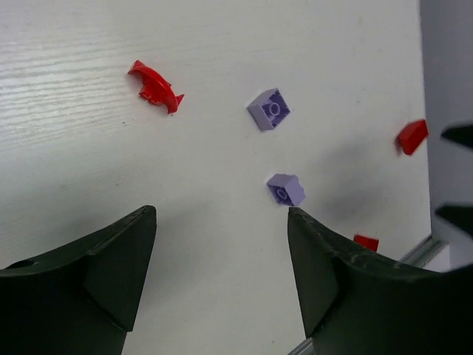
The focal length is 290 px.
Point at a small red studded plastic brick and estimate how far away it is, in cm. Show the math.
Pixel: (414, 132)
Opposite edges: (404, 127), (421, 142)
Apparent size = √((421 - 404)² + (142 - 127)²) = 23 px
Real size ≈ 3.7 cm
Depth = focal length × real size / apparent size = 290 × 3.7 / 23 = 46.7 cm
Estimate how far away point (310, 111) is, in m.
0.365
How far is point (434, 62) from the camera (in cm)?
53.0
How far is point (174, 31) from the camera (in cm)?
26.2
